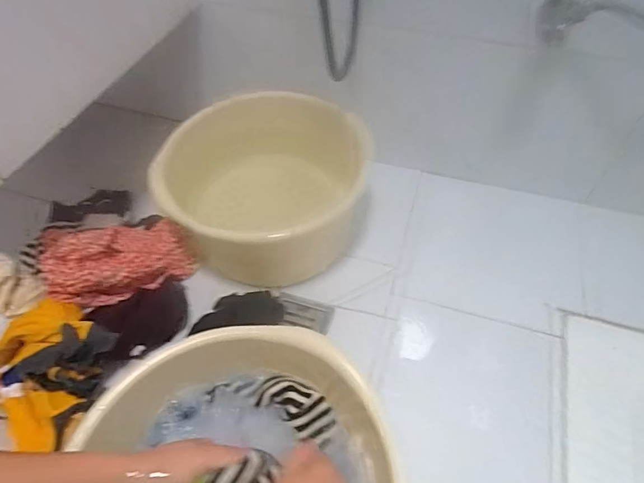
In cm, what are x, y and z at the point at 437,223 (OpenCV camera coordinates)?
(22.0, -3.4, 84.5)

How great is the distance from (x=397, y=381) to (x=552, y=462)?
222 millimetres

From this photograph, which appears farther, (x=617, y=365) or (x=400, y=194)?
(x=400, y=194)

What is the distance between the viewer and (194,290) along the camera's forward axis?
0.77 meters

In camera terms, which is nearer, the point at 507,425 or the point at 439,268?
the point at 507,425

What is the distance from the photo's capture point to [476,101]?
2.595 feet

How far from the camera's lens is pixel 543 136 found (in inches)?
31.55

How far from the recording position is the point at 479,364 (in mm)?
663

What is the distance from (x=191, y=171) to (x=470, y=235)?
20.45 inches

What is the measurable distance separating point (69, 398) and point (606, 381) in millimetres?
774

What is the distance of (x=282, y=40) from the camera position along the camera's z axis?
85.7cm

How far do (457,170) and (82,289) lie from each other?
28.56 inches

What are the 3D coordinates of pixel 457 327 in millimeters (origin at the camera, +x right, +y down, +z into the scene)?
(213, 136, 698)

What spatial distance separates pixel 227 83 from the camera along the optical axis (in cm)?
96.1

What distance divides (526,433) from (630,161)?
0.51 metres

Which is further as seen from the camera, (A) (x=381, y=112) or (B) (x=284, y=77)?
(B) (x=284, y=77)

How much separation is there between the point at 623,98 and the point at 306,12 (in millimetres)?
548

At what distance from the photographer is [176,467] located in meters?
0.36

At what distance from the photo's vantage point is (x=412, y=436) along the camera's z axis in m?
0.62

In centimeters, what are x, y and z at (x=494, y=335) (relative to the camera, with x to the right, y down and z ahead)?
(26.8, 14.6, 68.7)

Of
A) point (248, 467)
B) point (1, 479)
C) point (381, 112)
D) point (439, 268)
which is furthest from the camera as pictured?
point (381, 112)

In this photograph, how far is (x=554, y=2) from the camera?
615mm

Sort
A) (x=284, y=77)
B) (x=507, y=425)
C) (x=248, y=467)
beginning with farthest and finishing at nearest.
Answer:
(x=284, y=77) > (x=507, y=425) > (x=248, y=467)
